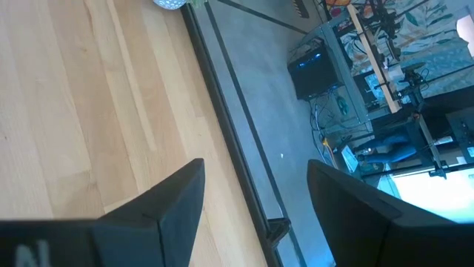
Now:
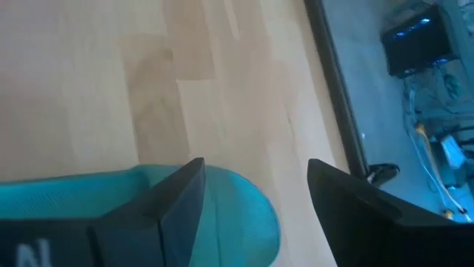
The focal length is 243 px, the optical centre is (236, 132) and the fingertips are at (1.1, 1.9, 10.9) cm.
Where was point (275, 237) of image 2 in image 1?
out of view
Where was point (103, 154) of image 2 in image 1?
out of view
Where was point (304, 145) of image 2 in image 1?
[218, 222]
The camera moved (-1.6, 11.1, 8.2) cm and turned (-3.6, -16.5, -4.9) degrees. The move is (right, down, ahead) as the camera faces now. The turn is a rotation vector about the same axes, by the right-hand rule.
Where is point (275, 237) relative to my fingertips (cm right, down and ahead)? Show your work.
Same point in image 1: out of view, so can't triangulate
Depth: about 23.1 cm
Right of the camera = (x - centre x) * depth / focal length = (275 - 236) * 23.1 / 243 = 3.7 cm
Down from the camera = (y - centre y) * depth / focal length = (237 - 132) * 23.1 / 243 = 10.0 cm
From the fingertips = (right, down, depth) - fingertips = (3.7, 10.0, 23.1) - (1.1, 1.9, 10.9) = (2.6, 8.1, 12.2) cm
Between the fingers? no
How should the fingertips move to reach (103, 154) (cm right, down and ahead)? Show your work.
Same point in image 1: out of view, so can't triangulate
Depth: about 19.4 cm
Right of the camera: about -10.8 cm
Down from the camera: about 1.8 cm
From the fingertips = (right, down, depth) - fingertips = (-10.8, 1.8, 19.4) - (1.1, 1.9, 10.9) = (-11.9, -0.1, 8.5) cm
Between the fingers? no
